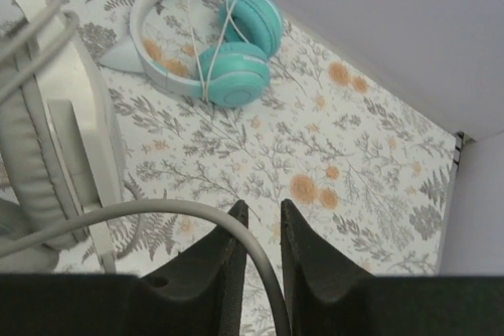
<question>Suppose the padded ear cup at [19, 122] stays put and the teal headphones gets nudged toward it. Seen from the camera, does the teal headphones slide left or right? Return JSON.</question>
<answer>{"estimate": "left"}</answer>
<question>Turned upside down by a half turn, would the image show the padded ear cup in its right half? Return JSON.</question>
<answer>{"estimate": "yes"}</answer>
